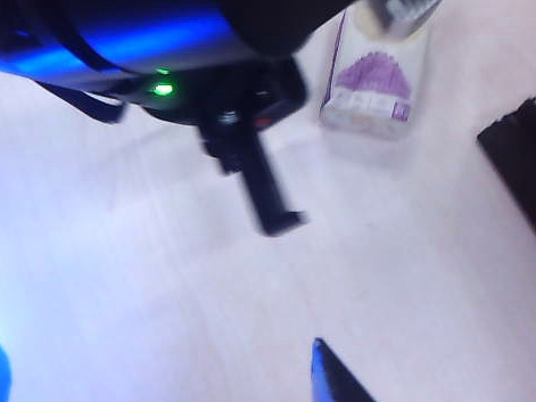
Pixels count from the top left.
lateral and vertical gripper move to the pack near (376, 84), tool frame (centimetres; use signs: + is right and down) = [10.1, 4.6]
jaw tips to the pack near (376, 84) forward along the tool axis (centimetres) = 22.4
